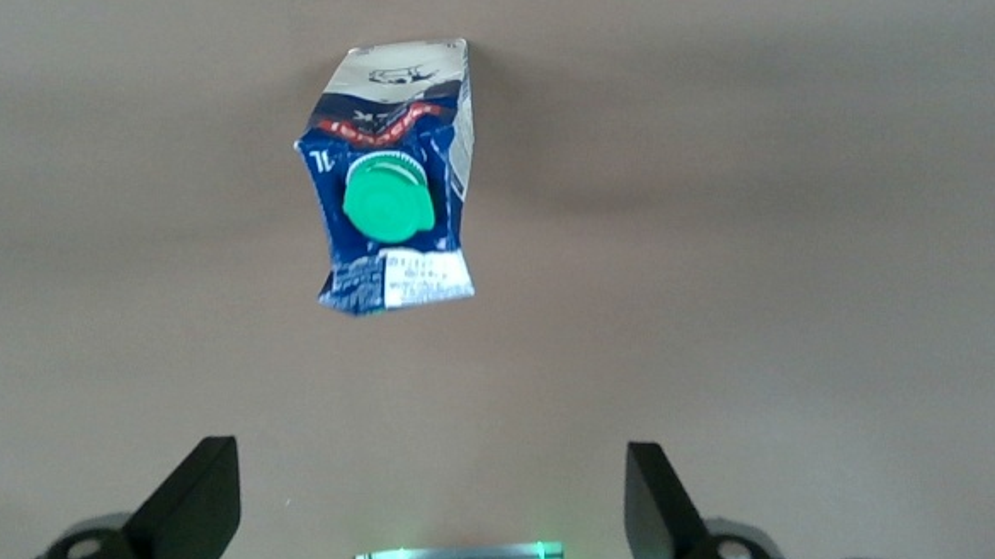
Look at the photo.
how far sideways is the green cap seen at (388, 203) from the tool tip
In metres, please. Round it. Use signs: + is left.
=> +0.02
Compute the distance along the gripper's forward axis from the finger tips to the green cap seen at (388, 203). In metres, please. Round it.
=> 0.09
